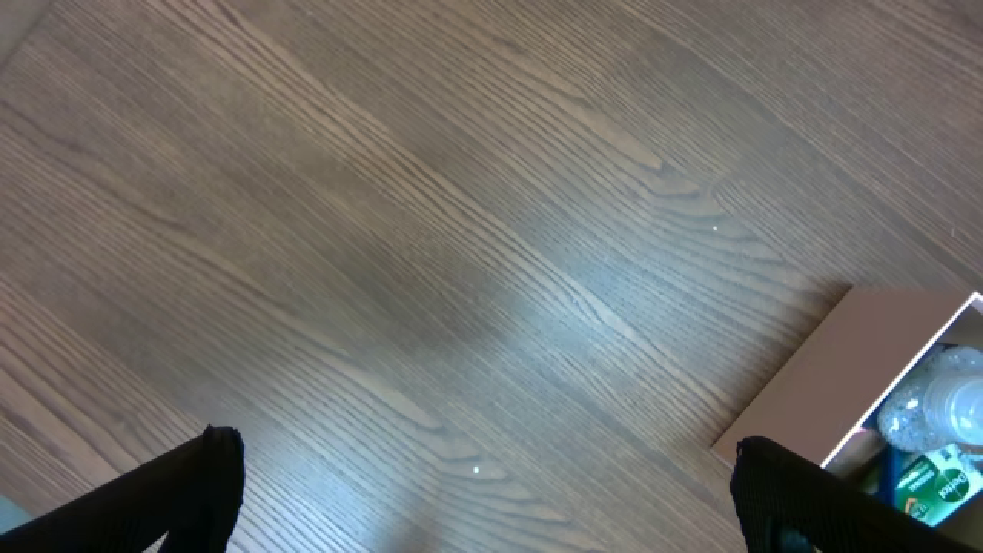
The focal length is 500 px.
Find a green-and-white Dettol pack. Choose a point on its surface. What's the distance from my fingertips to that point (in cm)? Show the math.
Where the fingertips would meet: at (488, 454), depth ≈ 9.5 cm
Green-and-white Dettol pack: at (940, 483), depth ≈ 38.7 cm
Forward = object depth - fingertip depth = 38.7 - 9.5 = 29.2 cm
Right of the fingertips ≈ 35.1 cm
Down from the fingertips ≈ 12.7 cm
Total distance = √(forward² + right² + down²) = √(29.2² + 35.1² + 12.7²) = 47.4 cm
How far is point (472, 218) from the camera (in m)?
0.409
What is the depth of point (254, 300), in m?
0.406
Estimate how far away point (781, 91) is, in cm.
41.4
